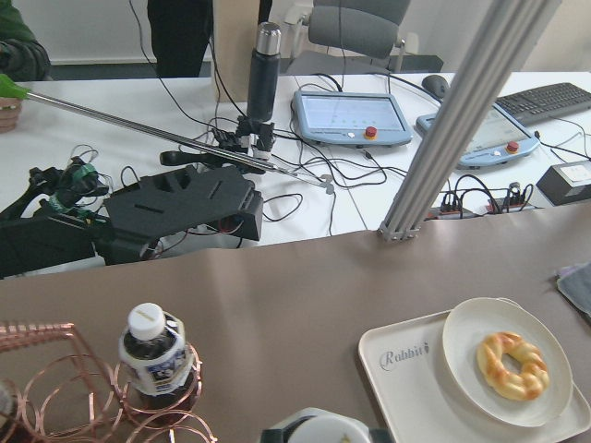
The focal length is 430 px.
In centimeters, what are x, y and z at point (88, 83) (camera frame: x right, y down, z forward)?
(-54.6, -37.0, 112.8)

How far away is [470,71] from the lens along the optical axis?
534 millimetres

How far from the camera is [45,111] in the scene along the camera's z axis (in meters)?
1.03

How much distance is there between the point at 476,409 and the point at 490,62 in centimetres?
46.5

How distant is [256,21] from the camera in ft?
3.32

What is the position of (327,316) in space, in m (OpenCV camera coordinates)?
(0.049, 0.143, 0.666)

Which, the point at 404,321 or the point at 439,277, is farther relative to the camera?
the point at 439,277

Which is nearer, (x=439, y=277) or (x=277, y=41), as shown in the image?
(x=439, y=277)

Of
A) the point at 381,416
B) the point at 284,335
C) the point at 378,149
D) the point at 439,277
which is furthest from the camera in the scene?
the point at 378,149

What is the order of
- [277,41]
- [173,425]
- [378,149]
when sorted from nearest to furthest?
[173,425], [277,41], [378,149]

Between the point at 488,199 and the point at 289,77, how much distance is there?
672 mm

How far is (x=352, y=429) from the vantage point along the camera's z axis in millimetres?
154

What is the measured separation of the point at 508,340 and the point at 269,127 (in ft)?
2.04

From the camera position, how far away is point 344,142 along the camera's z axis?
1079 millimetres

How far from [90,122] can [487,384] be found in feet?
3.27

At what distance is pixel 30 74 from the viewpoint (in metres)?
1.23

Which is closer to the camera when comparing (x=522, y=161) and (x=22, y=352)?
(x=22, y=352)

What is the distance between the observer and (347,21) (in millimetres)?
1967

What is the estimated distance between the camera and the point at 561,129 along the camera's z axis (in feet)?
4.34

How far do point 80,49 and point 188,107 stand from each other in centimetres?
144.0

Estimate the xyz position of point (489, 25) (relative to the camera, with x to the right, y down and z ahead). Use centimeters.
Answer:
(22.4, -22.9, 49.4)

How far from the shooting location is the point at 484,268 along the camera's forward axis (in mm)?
777

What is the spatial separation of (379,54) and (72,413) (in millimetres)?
1922
